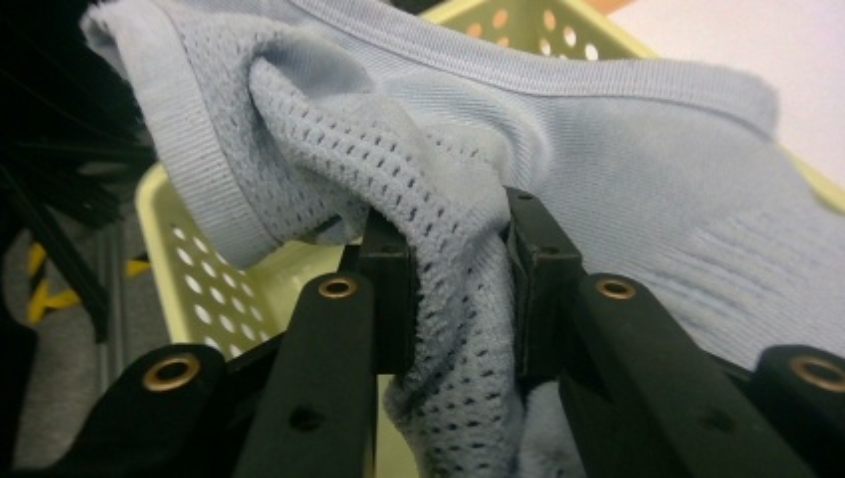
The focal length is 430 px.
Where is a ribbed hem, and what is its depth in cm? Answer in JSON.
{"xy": [714, 88], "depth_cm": 11.8}
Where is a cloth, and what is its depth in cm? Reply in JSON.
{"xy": [335, 148], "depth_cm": 9.4}
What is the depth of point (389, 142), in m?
0.094
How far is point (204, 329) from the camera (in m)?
0.170
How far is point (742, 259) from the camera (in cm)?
9.7
